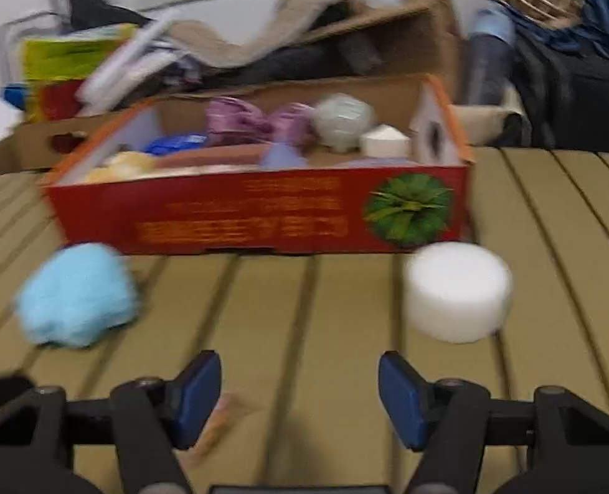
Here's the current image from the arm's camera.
### What distance is there between the surface at column 523, row 419 and the surface at column 177, row 142?
Options: 127.6 cm | 76.1 cm | 45.3 cm
45.3 cm

### What's the as-the-crow-flies distance from the surface at column 182, row 418 to the surface at column 360, row 472?
Options: 48.7 cm | 19.7 cm | 12.5 cm | 31.0 cm
12.5 cm

### which is nearer, the surface at column 278, row 357 or the surface at column 523, row 419
Options: the surface at column 523, row 419 | the surface at column 278, row 357
the surface at column 523, row 419

### what is distance between the surface at column 278, row 357 and the surface at column 278, row 295
Options: 5.4 cm | 1.0 cm | 3.1 cm | 1.8 cm
5.4 cm

### What depth would a depth sensor at the camera report for the surface at column 360, row 472?
Options: 18.6 cm | 12.8 cm
18.6 cm

